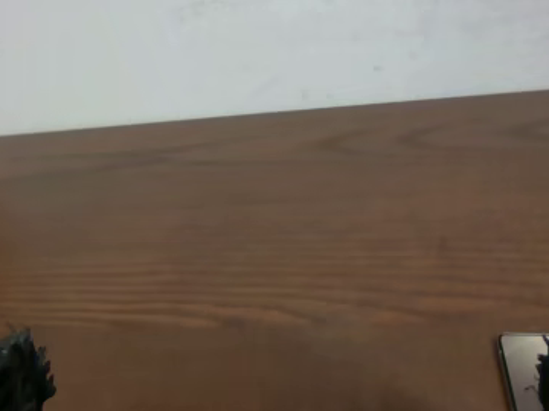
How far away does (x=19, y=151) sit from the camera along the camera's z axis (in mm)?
616

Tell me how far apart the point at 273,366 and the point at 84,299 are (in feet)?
0.52

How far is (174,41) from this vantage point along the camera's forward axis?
578 mm

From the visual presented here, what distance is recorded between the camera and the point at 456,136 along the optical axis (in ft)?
1.64

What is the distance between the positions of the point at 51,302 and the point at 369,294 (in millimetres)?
232

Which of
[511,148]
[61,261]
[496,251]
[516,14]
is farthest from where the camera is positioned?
[516,14]

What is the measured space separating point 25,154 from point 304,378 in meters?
0.48

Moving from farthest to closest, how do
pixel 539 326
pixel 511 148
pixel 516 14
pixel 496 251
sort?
pixel 516 14 → pixel 511 148 → pixel 496 251 → pixel 539 326

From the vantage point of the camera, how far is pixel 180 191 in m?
0.48

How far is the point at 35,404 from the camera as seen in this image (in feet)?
0.29

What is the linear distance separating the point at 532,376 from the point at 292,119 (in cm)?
39.3

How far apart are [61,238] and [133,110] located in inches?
9.60

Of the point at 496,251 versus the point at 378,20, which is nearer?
the point at 496,251

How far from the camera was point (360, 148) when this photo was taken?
0.50 m

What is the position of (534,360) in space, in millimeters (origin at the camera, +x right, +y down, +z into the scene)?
(143, 85, 271)

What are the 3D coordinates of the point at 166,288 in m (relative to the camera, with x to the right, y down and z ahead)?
(-0.078, 0.060, 0.365)

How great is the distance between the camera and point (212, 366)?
0.30m

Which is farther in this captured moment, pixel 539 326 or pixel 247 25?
pixel 247 25

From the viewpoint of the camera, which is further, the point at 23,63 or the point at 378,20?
the point at 23,63

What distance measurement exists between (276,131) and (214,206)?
151 mm

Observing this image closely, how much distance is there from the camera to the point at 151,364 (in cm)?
30.8

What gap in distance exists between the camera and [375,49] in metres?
0.56

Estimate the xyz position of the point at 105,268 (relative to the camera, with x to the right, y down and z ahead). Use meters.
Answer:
(-0.133, 0.050, 0.394)
